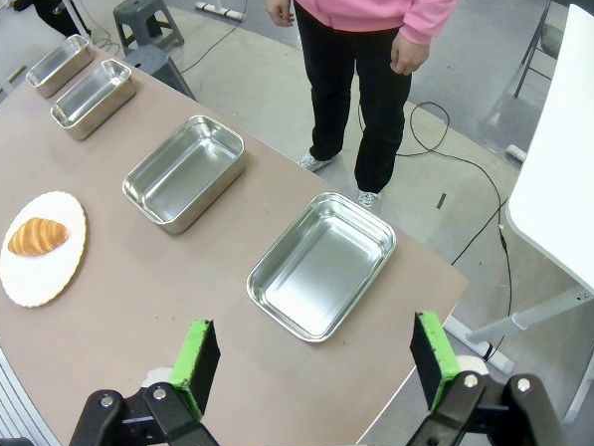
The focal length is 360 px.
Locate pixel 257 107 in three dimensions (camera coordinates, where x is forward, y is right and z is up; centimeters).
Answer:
(186.6, -21.5, 62.7)

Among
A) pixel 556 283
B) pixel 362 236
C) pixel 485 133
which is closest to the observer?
pixel 362 236

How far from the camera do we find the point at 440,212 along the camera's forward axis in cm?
151.6

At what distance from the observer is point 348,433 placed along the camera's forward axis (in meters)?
0.399

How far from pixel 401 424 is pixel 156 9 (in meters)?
2.564

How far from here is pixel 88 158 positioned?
0.620 meters

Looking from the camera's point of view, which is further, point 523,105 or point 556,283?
point 523,105

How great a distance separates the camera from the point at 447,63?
1954mm

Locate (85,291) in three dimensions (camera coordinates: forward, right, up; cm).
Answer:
(50.1, -34.1, -10.9)

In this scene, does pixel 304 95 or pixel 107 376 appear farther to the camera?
pixel 304 95

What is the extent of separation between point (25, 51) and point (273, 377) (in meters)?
3.712

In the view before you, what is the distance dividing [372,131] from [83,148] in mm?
904

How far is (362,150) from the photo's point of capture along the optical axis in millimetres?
1319

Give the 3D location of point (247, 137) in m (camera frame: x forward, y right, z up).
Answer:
(0.604, -0.086, 0.147)

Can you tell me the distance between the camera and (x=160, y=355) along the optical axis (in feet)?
1.491

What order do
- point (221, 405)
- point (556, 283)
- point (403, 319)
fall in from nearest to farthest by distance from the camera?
point (221, 405) < point (403, 319) < point (556, 283)

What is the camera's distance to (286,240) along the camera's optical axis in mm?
472

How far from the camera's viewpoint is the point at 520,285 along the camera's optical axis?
1333 millimetres

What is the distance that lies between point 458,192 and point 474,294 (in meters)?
0.484

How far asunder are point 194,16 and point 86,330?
2594mm

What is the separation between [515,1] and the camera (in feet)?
7.626

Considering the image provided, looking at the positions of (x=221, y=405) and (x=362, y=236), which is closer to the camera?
(x=221, y=405)

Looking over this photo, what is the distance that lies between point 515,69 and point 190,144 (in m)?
2.304
